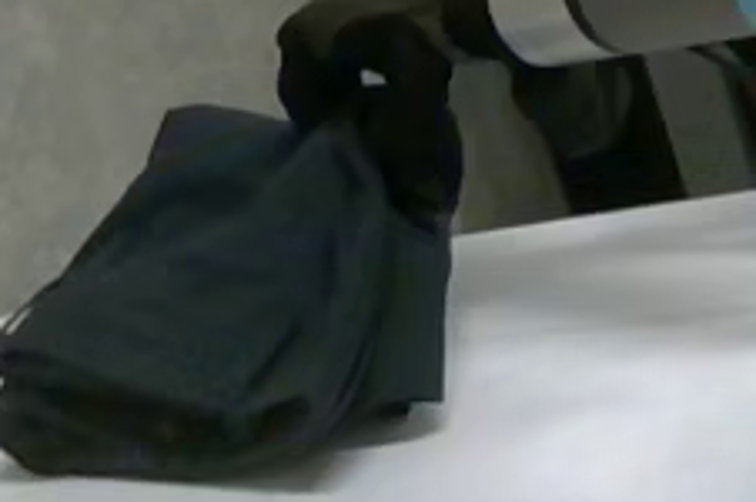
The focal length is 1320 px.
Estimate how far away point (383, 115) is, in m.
0.640
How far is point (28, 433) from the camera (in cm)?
64.4
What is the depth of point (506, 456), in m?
0.516
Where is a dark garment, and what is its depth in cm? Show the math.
Location: (249, 309)
Endpoints: (51, 287), (442, 305)
Span in the image = √((442 − 51)² + (305 − 287)²) = 391 px
True span ≈ 18.8 cm
Depth = focal length × true span ÷ span in the image = 1320 × 18.8 ÷ 391 = 63.5 cm
